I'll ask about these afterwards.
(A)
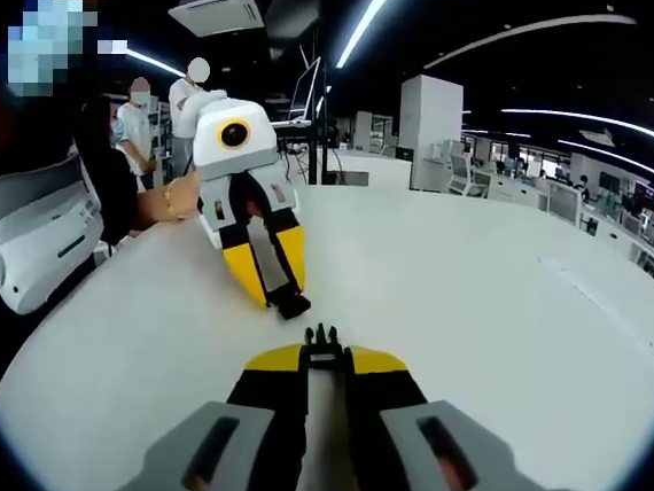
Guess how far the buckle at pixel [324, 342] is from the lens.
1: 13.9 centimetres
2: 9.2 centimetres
1
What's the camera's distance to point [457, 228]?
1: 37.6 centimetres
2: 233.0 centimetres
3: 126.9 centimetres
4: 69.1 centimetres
1
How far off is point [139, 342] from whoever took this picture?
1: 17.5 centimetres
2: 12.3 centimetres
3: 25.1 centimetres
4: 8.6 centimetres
2
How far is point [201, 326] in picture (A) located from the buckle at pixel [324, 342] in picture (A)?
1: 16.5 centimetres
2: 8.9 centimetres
2
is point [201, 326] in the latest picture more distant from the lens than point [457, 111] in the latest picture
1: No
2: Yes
1
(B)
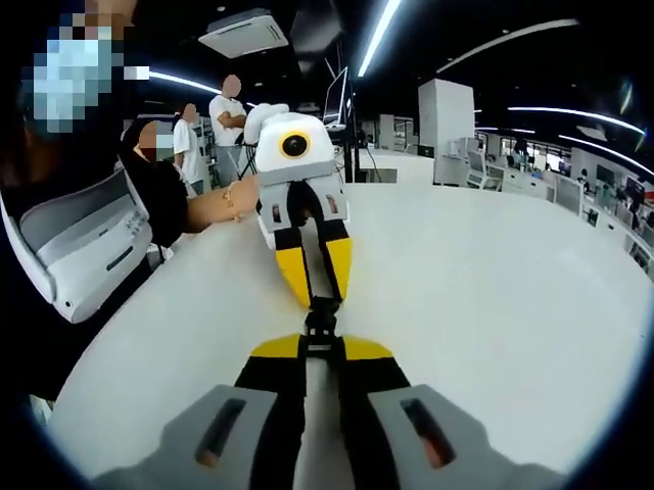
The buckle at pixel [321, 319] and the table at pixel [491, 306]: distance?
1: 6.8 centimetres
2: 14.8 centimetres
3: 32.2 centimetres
2
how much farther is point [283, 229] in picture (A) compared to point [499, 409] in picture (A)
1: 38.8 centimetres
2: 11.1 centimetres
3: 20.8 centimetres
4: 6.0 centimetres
2
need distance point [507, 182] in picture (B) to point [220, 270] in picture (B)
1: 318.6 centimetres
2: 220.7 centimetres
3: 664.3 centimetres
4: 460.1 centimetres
1
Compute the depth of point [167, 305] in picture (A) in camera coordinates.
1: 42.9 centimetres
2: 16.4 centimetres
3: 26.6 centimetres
2
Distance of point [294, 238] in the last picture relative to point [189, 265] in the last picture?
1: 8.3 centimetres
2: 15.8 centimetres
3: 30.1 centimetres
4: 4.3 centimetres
2
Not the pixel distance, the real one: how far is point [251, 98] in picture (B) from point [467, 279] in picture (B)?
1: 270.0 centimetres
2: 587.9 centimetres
2
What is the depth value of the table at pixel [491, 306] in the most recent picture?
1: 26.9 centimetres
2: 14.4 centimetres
2
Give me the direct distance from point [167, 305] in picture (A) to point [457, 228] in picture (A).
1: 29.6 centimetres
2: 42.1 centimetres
2
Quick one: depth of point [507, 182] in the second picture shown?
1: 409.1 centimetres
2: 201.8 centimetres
2
